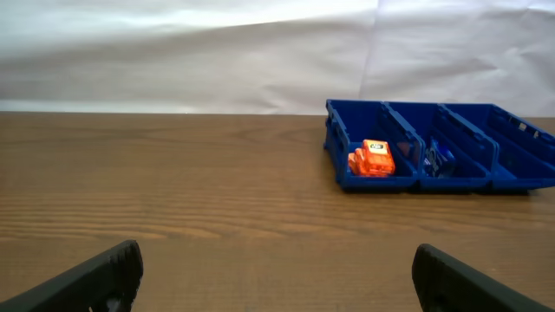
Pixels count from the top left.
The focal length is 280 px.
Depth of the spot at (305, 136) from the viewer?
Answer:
Roughly 53.8 centimeters.
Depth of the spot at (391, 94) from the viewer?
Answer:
Roughly 59.9 centimeters.
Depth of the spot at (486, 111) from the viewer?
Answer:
Roughly 48.1 centimeters.
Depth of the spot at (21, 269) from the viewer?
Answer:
Roughly 27.9 centimeters.
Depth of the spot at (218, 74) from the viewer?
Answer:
Roughly 57.0 centimeters.
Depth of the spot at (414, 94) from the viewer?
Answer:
Roughly 60.1 centimeters.
